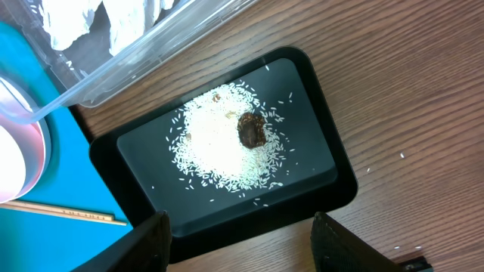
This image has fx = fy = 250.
In camera coordinates, the black tray has a depth of 34.3 cm.
The black tray has a width of 19.7 cm.
The longest side of the black tray is approximately 28.0 cm.
